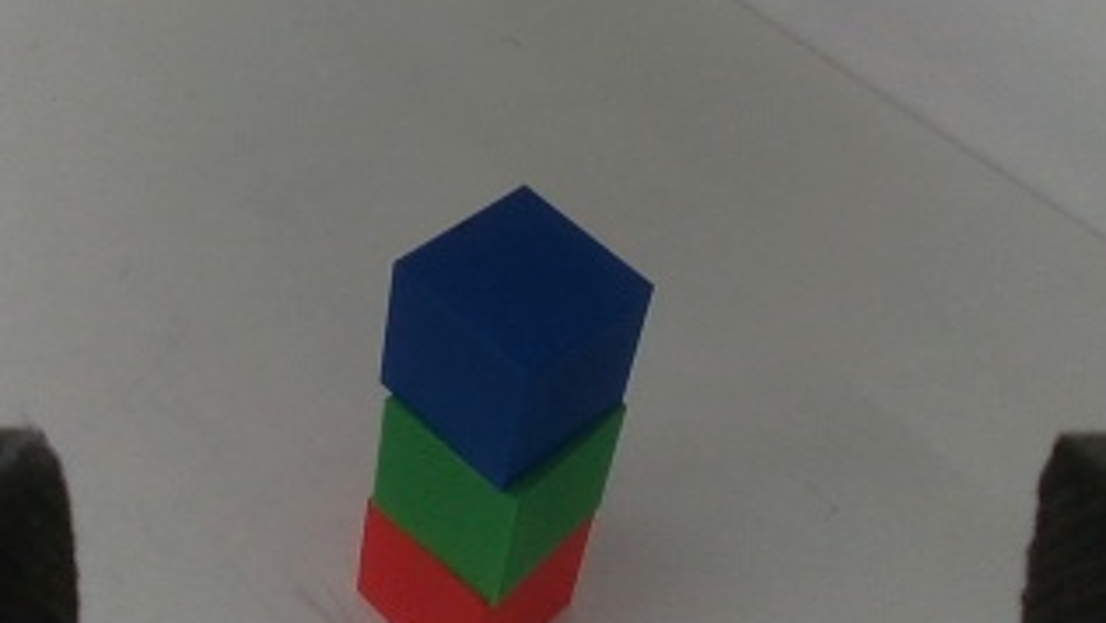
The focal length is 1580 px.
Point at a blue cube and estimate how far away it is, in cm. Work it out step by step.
Location: (519, 302)
Edges: (424, 422), (594, 241)
Apparent size = √((594 − 424)² + (422 − 241)²) = 248 px
True size ≈ 6.8 cm
Distance = focal length × true size / apparent size = 1580 × 6.8 / 248 = 43.3 cm
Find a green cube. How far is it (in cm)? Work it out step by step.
Location: (488, 530)
Edges: (375, 497), (595, 507)
Apparent size = √((595 − 375)² + (507 − 497)²) = 220 px
True size ≈ 6.6 cm
Distance = focal length × true size / apparent size = 1580 × 6.6 / 220 = 47.4 cm
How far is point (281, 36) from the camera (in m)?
0.720
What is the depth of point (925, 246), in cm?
67.0
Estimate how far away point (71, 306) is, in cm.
58.9
